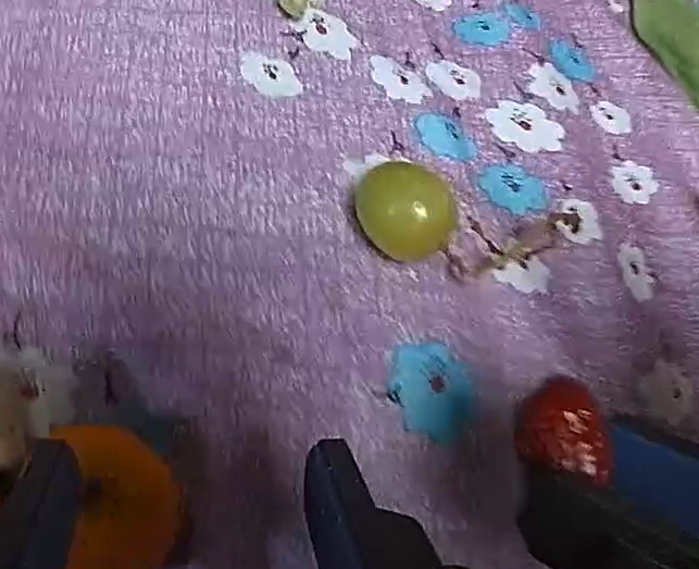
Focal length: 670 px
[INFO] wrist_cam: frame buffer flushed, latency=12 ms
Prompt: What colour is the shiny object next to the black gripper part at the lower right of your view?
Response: Red

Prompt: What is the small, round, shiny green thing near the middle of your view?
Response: A green grape

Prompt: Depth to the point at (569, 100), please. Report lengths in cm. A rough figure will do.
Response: 24

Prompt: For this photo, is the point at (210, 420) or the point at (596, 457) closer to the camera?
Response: point at (596, 457)

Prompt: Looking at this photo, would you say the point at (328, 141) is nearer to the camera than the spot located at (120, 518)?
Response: no

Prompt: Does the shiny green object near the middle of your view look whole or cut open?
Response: It looks whole.

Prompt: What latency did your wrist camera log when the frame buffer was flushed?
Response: The logged latency was 12 ms.

